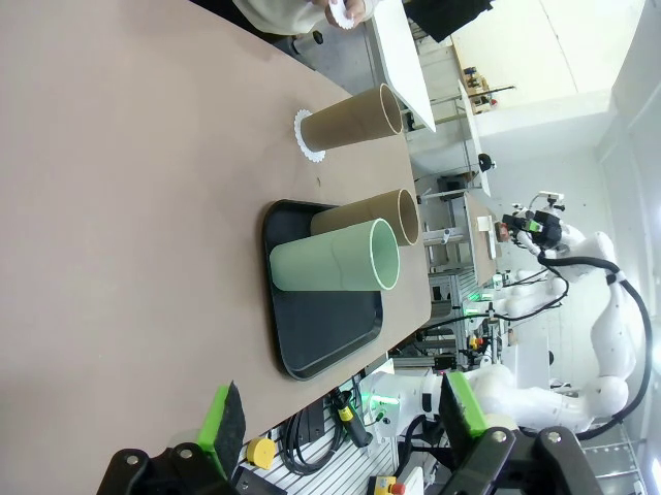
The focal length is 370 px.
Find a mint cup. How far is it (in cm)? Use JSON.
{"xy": [336, 260], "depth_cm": 43.5}
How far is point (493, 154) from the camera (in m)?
4.212
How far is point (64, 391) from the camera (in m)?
0.244
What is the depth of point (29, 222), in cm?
23.9
